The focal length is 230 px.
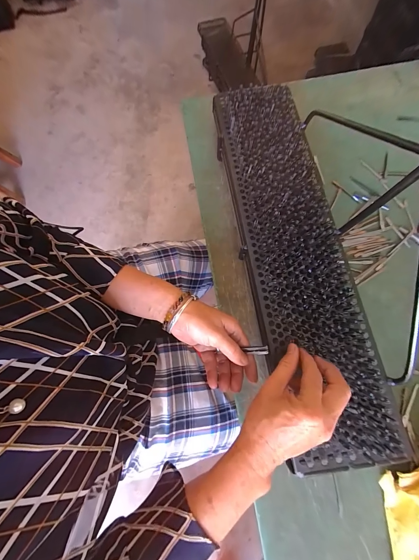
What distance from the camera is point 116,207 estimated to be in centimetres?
117.3

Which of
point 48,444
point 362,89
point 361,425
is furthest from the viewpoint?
point 362,89

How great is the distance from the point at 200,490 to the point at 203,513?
0.016 m

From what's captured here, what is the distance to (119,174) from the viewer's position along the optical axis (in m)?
1.197

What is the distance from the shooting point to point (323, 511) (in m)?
0.334

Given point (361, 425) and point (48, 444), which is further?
point (361, 425)

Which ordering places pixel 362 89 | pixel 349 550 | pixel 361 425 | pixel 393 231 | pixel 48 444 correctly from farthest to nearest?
pixel 362 89, pixel 393 231, pixel 349 550, pixel 361 425, pixel 48 444

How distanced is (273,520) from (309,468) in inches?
4.61

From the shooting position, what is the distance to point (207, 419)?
0.407 metres

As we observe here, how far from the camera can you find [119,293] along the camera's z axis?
0.296 m

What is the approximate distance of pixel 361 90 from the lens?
1.620 ft

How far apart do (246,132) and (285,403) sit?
1.314ft

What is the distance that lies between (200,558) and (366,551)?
0.887ft

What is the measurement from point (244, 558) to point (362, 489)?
0.808 meters

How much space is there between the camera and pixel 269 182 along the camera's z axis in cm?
36.2

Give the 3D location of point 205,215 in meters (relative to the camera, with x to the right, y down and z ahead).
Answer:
(-0.007, -0.124, 0.435)

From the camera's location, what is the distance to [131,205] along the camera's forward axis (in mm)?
1183

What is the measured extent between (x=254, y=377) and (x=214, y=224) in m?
0.268

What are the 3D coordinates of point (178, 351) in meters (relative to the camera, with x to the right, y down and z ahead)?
(-0.057, 0.127, 0.424)

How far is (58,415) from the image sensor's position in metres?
0.201

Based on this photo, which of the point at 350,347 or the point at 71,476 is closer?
the point at 71,476

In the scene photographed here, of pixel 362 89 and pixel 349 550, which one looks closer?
pixel 349 550

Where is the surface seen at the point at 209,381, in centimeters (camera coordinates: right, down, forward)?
(0.0, 12.7, 30.0)
